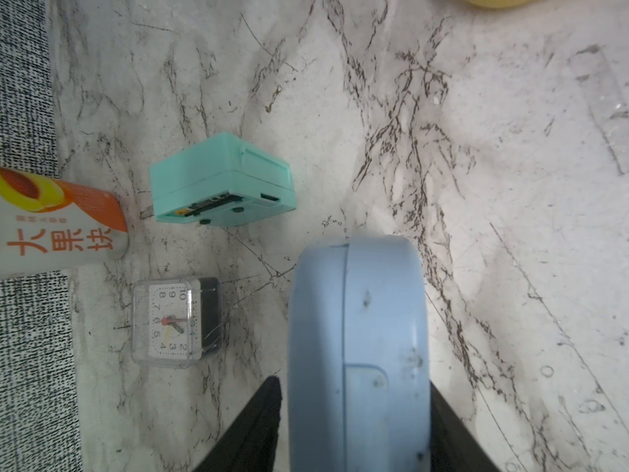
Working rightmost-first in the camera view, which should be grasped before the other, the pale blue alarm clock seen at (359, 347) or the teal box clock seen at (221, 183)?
the pale blue alarm clock
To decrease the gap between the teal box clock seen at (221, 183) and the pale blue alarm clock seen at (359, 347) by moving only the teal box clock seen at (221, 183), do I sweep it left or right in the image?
right
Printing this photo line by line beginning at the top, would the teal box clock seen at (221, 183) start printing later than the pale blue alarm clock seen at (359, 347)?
no
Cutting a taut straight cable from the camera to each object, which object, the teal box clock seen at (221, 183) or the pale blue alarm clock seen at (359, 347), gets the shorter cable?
the pale blue alarm clock
